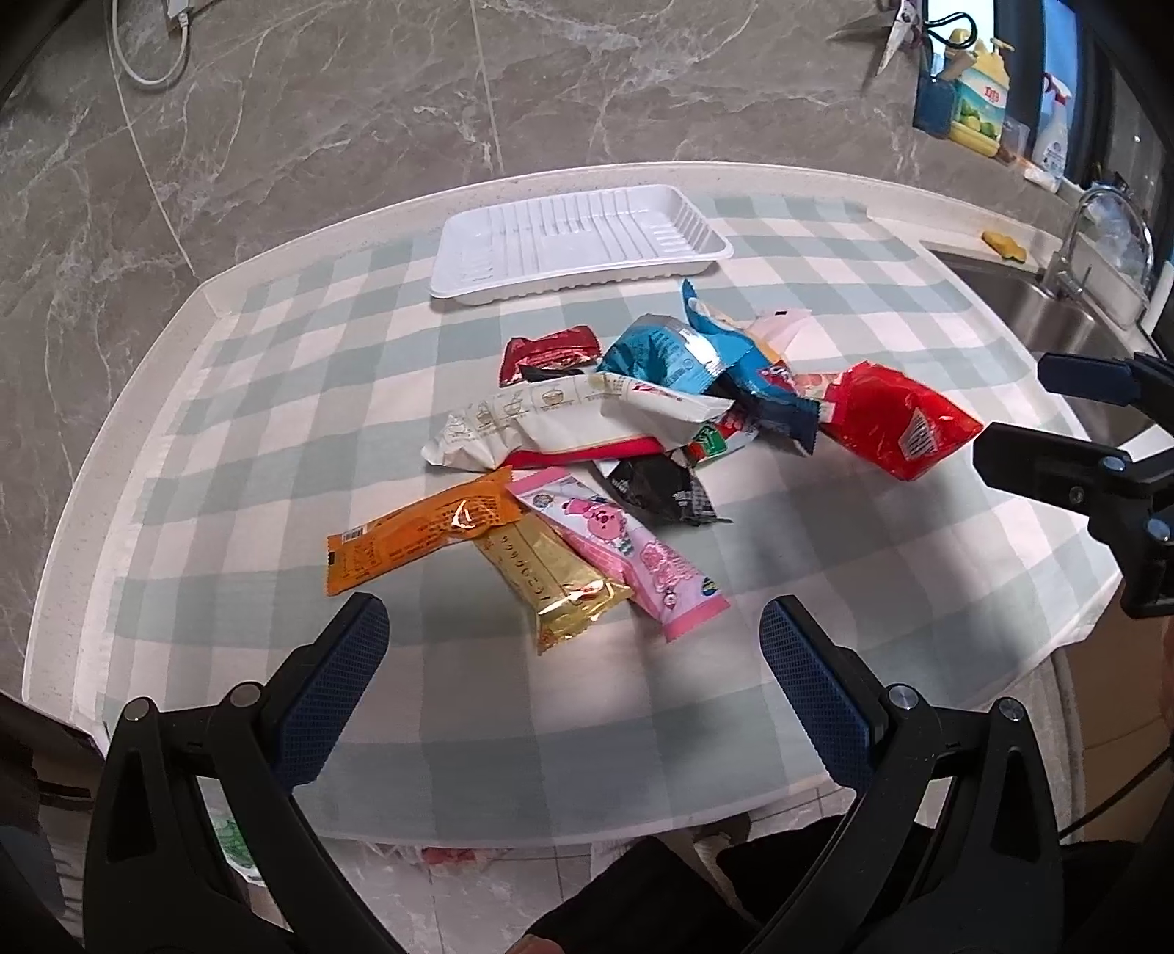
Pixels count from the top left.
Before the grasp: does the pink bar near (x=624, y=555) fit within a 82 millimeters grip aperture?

Yes

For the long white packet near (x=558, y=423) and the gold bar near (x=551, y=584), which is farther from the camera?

It would be the long white packet.

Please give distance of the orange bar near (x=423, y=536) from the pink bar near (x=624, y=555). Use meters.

That's roughly 0.133 meters.

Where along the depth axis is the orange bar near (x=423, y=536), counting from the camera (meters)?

Estimated at 0.286 meters.

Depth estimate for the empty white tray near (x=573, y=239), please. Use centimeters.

Roughly 56.5 centimeters.

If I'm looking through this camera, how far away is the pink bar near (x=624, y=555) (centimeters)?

26.8 centimeters or so.

